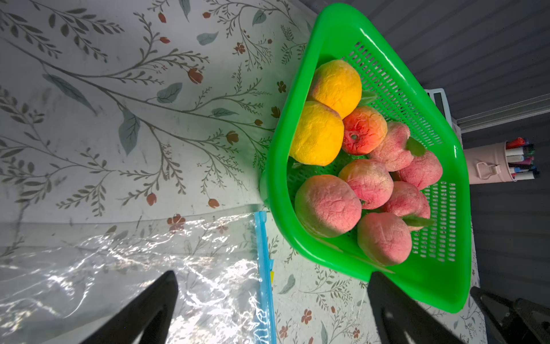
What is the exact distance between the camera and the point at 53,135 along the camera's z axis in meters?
0.152

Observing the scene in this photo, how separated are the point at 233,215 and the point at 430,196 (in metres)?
0.354

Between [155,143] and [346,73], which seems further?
[346,73]

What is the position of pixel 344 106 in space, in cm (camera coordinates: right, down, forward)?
(8.6, -7.5, 23.8)

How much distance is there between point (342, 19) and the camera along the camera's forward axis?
0.722 ft

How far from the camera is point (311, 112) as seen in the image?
207 millimetres

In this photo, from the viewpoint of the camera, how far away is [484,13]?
13.29 inches

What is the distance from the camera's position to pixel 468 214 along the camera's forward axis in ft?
1.042

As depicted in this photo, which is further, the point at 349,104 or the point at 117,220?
the point at 349,104

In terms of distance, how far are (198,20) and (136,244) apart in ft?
0.774

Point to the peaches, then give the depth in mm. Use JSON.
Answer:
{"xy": [327, 205], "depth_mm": 204}

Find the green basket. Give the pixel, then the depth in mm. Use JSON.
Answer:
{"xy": [275, 166], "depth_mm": 143}

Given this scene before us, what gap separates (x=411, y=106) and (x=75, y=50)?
16.05 inches

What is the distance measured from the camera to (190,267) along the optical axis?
0.623 feet

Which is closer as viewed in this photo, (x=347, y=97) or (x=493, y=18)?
(x=347, y=97)

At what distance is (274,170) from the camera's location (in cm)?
14.3

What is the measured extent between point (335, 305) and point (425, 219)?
171 mm

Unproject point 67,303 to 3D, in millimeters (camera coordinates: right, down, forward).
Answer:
(-157, 94, 145)

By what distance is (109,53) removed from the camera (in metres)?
0.178
